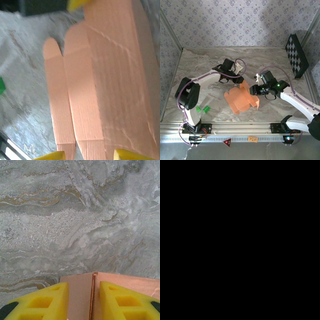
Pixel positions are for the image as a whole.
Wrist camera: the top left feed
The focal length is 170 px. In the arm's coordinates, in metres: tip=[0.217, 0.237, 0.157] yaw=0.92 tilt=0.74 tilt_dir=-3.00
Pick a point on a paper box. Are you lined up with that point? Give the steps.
Paper box: at (118, 75)
Going straight down, the gripper lands at: (117, 143)
Gap right in the picture ~ 0.003 m
Gap up in the picture ~ 0.049 m
Picture right, in the arm's axes = (cos(yaw), sin(yaw)) = (cos(0.92), sin(0.92)) = (0.606, 0.796)
Picture up, in the arm's axes = (-sin(yaw), cos(yaw)) = (-0.796, 0.606)
Move = gap right * picture right + gap up * picture up = 0.003 * (0.606, 0.796) + 0.049 * (-0.796, 0.606) = (-0.037, 0.032) m
New position = tip + move = (0.217, 0.237) + (-0.037, 0.032) = (0.180, 0.269) m
Length of the move = sqrt((-0.037)**2 + 0.032**2) = 0.049 m
Lined up (within 0.02 m)? 0.049 >= 0.02, so no
